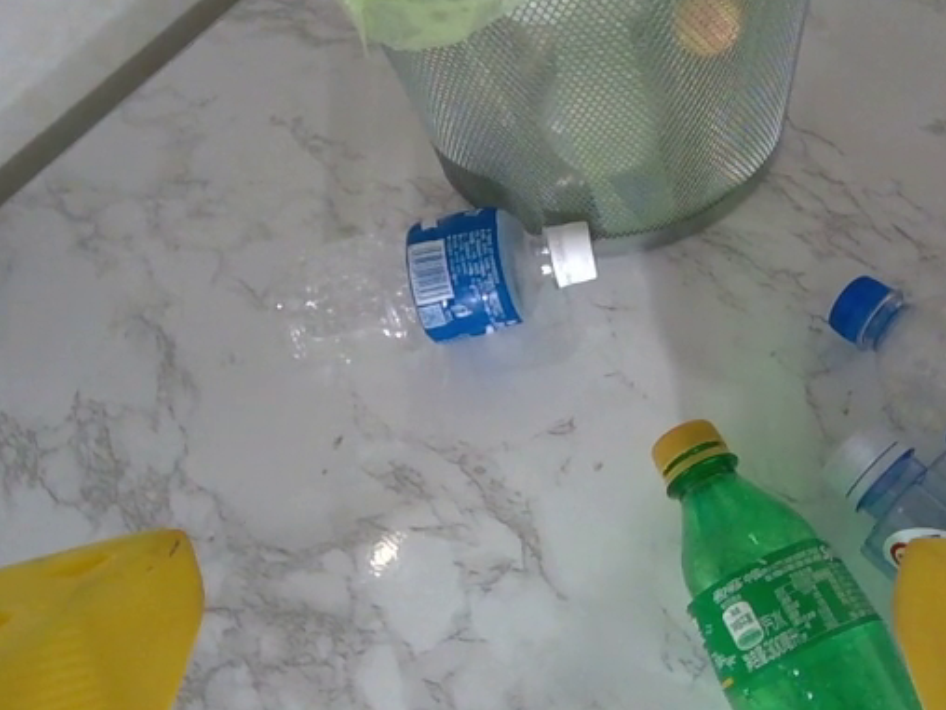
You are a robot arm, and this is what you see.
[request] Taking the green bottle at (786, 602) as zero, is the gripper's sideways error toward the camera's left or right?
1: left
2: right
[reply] 1
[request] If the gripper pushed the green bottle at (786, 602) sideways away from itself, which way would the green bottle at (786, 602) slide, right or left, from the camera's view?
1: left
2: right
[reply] 2
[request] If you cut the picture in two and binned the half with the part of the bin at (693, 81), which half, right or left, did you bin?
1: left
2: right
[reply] 2
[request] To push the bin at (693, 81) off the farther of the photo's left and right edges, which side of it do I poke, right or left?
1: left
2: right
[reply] 2
